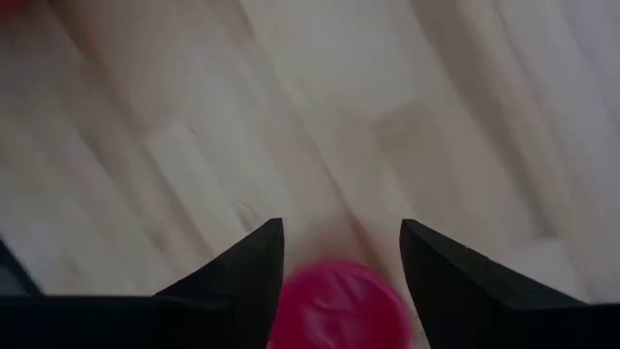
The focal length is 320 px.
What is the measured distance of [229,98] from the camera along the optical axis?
26.2 cm

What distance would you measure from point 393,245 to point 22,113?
365 millimetres

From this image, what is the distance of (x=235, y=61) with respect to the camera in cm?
25.4

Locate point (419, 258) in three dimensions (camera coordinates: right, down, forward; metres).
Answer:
(0.030, 0.023, 0.089)

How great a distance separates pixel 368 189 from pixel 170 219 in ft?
0.62

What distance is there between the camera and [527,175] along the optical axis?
245 mm

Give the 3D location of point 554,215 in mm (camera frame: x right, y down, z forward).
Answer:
(194, 32, 249)

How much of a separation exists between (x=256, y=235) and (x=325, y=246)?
201mm

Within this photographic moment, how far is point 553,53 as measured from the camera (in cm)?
22.2

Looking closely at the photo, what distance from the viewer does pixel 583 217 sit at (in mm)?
246

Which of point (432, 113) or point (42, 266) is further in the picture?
point (42, 266)

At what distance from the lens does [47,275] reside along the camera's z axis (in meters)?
0.34

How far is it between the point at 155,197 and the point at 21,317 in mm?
283

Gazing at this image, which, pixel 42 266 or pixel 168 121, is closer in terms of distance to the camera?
pixel 168 121

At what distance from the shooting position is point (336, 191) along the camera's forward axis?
0.27m

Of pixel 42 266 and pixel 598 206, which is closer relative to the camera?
pixel 598 206

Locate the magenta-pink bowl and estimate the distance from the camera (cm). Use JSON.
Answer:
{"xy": [341, 305], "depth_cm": 26.5}

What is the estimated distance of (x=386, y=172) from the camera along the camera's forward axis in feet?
0.85
